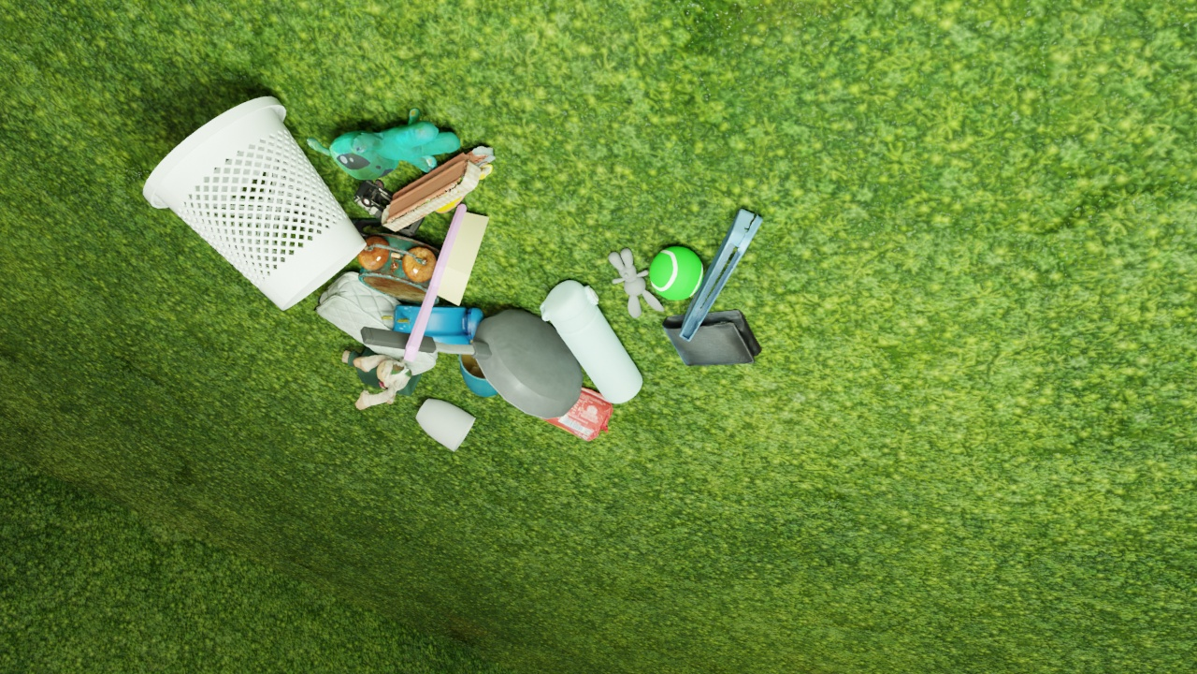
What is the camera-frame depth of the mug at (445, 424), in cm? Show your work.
Opposite edges: (420, 406), (465, 436)
True span across the view ≈ 9.9 cm
Apparent span = √((465 - 420)² + (436 - 406)²) = 54 px
Focal length ≈ 860 px
Depth = focal length × true span / apparent span = 860 × 9.9 / 54 = 157.7 cm
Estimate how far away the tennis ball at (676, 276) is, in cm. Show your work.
Opposite edges: (648, 273), (703, 273)
True span across the view ≈ 6.7 cm
Apparent span = 703 - 648 = 55 px
Depth = focal length × true span / apparent span = 860 × 6.7 / 55 = 104.8 cm
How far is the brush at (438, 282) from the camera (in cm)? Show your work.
Opposite edges: (466, 207), (409, 363)
True span across the view ≈ 20.8 cm
Apparent span = √((466 - 409)² + (363 - 207)²) = 166 px
Depth = focal length × true span / apparent span = 860 × 20.8 / 166 = 107.8 cm
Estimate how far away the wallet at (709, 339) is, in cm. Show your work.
Opposite edges: (670, 341), (753, 334)
True span across the view ≈ 11.3 cm
Apparent span = √((753 - 670)² + (341 - 334)²) = 83 px
Depth = focal length × true span / apparent span = 860 × 11.3 / 83 = 117.1 cm
